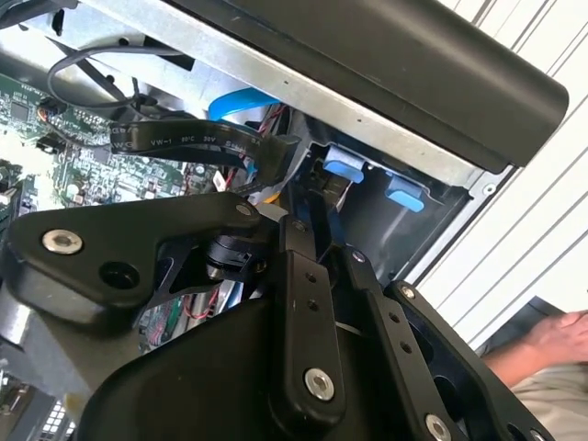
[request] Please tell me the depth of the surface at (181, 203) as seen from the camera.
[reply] 0.097 meters
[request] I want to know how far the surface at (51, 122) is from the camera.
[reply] 0.268 meters
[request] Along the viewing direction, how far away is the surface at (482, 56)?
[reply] 0.119 meters
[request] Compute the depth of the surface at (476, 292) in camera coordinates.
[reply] 0.419 meters
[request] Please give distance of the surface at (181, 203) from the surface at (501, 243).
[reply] 0.381 meters
